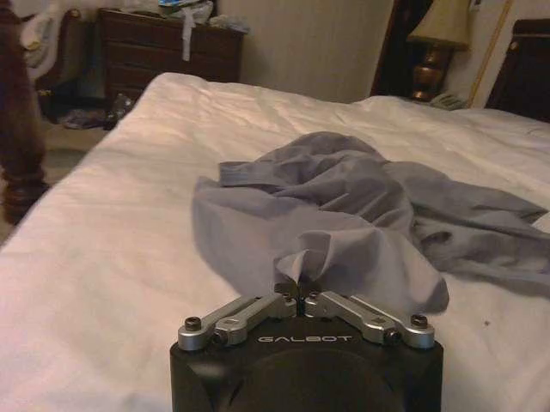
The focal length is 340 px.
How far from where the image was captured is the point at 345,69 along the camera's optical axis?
381.6cm

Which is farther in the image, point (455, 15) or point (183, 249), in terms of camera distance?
point (455, 15)

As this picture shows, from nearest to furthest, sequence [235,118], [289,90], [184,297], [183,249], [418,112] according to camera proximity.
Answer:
1. [184,297]
2. [183,249]
3. [235,118]
4. [418,112]
5. [289,90]

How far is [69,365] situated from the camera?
248mm

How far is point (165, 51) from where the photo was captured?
291.1cm

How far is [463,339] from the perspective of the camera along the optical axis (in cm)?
37.2

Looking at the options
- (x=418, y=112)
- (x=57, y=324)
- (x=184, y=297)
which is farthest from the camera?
(x=418, y=112)

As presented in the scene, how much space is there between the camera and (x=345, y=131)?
115.5 cm

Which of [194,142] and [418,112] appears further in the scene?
[418,112]

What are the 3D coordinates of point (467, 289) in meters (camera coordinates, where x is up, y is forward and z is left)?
(-0.106, 0.450, -0.255)

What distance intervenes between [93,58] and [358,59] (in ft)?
9.029

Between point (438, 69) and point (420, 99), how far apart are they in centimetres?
23.8

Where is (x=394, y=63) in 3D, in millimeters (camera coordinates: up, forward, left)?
(1595, 3661, -1276)

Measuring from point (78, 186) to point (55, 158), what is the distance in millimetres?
1999

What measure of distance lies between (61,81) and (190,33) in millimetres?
1104

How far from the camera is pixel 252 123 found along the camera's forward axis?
103.3 cm

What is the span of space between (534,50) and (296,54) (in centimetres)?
223.1

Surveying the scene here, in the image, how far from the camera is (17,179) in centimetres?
70.2

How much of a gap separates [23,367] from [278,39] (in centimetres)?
380.4

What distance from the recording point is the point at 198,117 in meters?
1.003

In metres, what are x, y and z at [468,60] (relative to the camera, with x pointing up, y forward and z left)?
(1.135, 2.538, -1.452)

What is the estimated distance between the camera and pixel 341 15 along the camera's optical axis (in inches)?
139.22

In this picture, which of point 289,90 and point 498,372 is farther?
point 289,90
